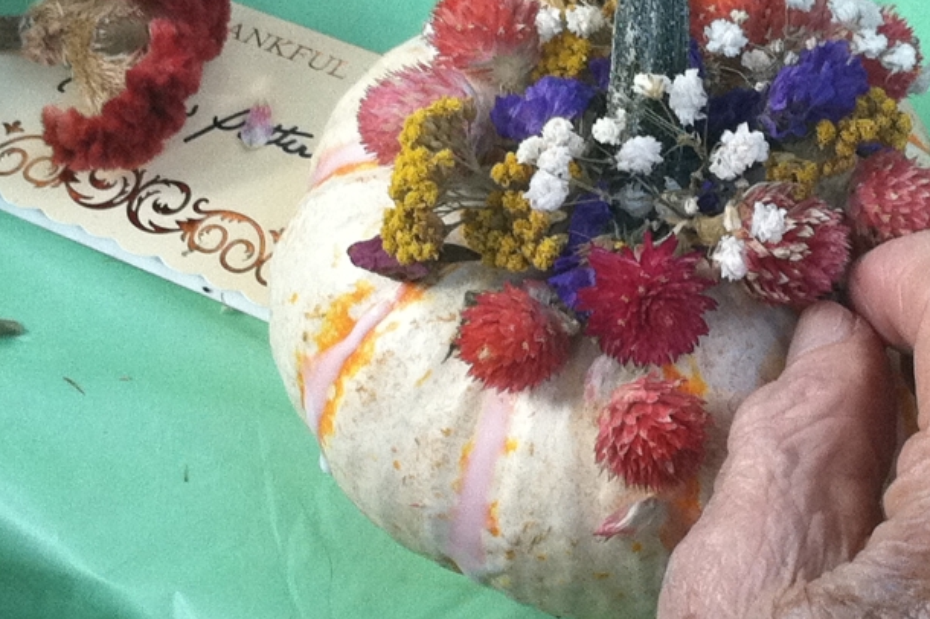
The white pumpkin is at a depth of 33.9 centimeters.
